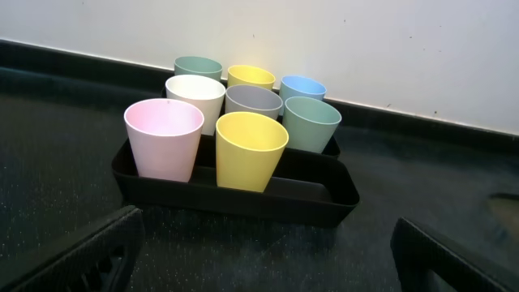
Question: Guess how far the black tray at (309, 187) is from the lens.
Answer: 13.9in

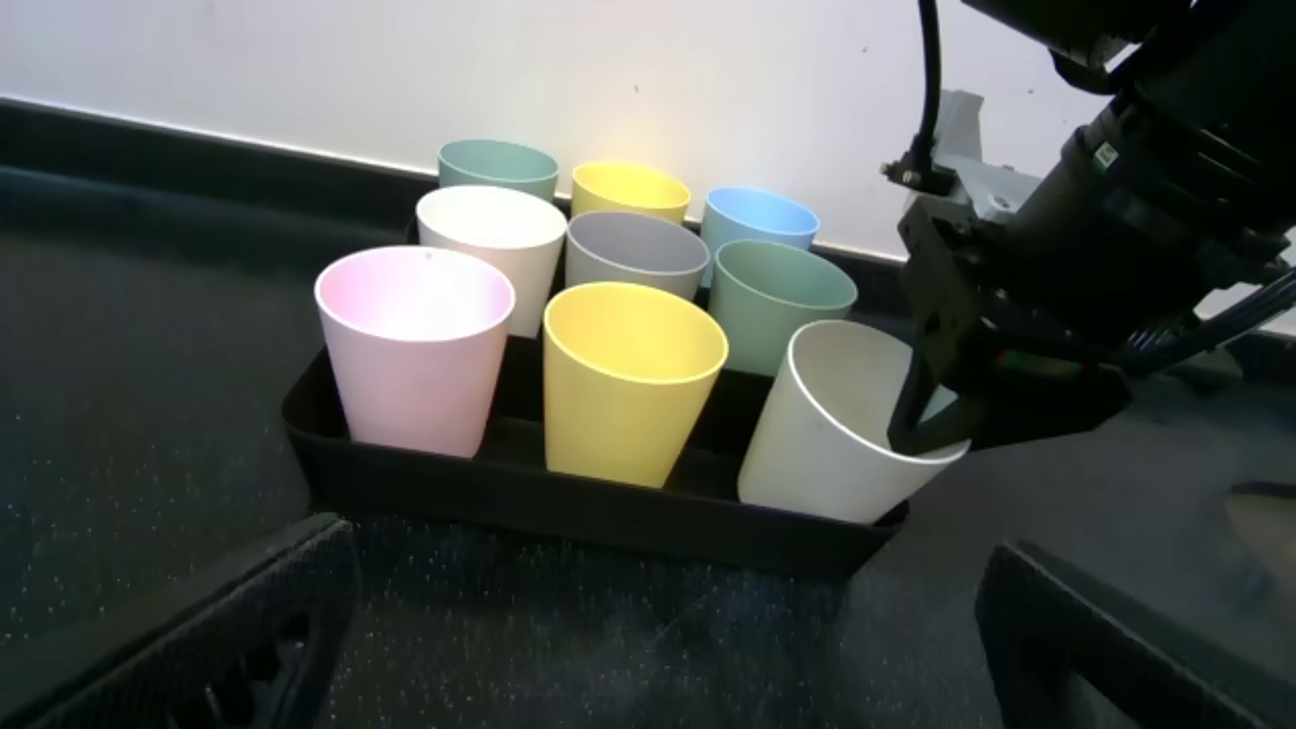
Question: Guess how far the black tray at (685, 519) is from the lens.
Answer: 10.9in

